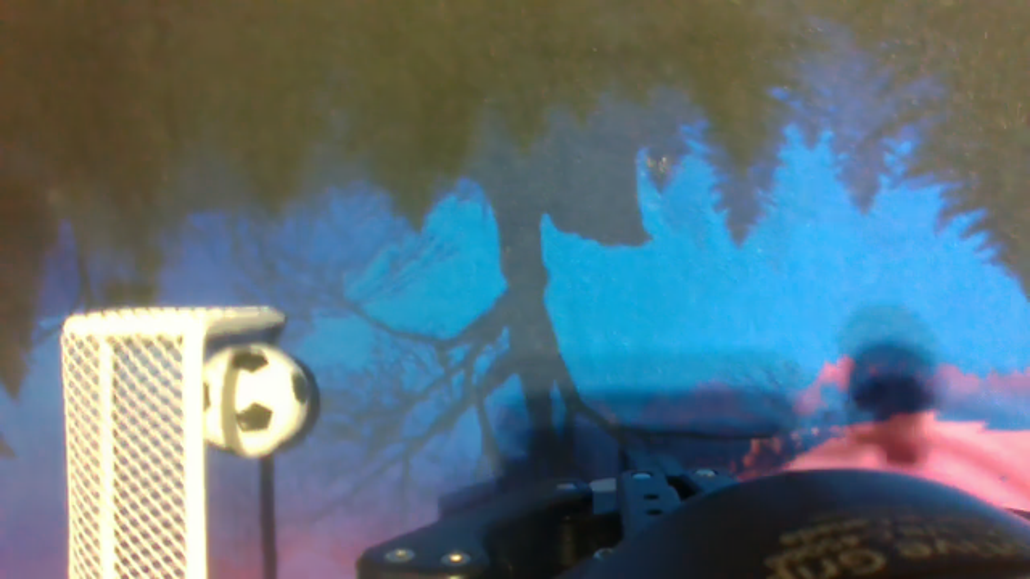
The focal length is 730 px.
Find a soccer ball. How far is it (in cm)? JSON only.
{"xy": [255, 423], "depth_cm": 21.7}
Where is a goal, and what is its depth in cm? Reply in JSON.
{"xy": [131, 348], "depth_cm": 20.7}
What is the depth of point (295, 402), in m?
0.224
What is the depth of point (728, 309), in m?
0.236
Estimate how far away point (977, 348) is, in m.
0.228
